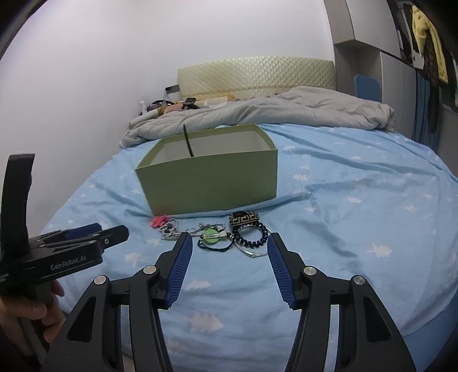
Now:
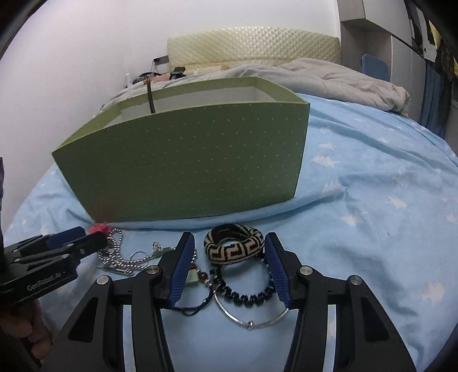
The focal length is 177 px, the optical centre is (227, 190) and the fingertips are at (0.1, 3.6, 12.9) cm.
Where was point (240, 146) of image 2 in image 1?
[243, 173]
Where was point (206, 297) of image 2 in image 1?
[230, 244]
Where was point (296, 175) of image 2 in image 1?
[274, 185]
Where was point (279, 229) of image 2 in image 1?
[267, 214]
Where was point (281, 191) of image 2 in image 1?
[266, 194]
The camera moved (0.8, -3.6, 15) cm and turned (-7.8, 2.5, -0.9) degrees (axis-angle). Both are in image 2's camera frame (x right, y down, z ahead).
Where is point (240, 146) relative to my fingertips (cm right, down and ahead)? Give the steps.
In image 1: (243, 173)
Lens distortion: small
Corrected for the turn = (243, 173) rotated by (7.8, -2.5, 0.9) degrees = (236, 148)
Parallax in x = 236 - 240 = -4 px, too small to triangulate
Estimated depth ≈ 12.8 cm
Right of the camera = (x - centre x) · depth / focal length = (240 - 227) · 12.8 / 177 = 0.9 cm
Down from the camera = (y - centre y) · depth / focal length = (146 - 190) · 12.8 / 177 = -3.2 cm
From the fingertips = (right, down, depth) - fingertips = (0.9, -3.2, 12.8) - (0.1, 3.6, 12.9) = (0.8, -6.8, -0.1) cm
Between the fingers? no
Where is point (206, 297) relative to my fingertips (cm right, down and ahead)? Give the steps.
In image 1: (230, 244)
Lens distortion: too large to triangulate
Estimated depth ≈ 11.5 cm
Right of the camera ≈ -1.6 cm
Down from the camera ≈ 8.1 cm
From the fingertips = (right, down, depth) - fingertips = (-1.6, 8.1, 11.5) - (0.1, 3.6, 12.9) = (-1.7, 4.5, -1.4) cm
Between the fingers? no
